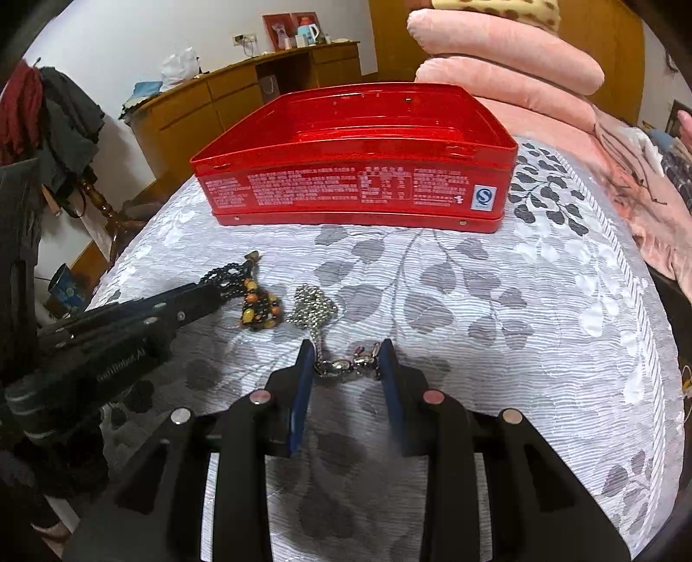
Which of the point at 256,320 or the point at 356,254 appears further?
the point at 356,254

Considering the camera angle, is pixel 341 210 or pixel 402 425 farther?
pixel 341 210

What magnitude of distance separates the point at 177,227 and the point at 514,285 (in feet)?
0.993

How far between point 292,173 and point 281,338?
107mm

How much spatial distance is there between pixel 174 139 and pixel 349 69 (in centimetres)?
179.8

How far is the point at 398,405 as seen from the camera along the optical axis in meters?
0.077

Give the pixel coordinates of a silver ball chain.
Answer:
(314, 305)

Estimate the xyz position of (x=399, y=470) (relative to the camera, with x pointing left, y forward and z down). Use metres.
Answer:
(-0.023, 0.093, 0.081)

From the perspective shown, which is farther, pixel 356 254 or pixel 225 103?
pixel 225 103

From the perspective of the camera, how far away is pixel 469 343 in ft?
0.412

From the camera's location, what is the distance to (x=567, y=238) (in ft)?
0.520

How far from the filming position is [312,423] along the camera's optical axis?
112mm

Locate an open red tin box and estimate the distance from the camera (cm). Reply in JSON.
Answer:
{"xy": [355, 173], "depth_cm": 15.8}

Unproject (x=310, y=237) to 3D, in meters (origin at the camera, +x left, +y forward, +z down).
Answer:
(0.027, 0.192, -0.034)

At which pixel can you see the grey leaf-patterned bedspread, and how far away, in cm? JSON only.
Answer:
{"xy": [476, 294], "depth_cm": 14.3}

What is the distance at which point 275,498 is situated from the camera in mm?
88

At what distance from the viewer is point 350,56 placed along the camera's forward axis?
184.7 cm

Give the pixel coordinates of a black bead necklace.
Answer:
(229, 277)

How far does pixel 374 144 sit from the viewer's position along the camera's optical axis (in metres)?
0.140

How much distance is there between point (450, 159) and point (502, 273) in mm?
78

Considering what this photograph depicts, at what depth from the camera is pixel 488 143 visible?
0.622ft
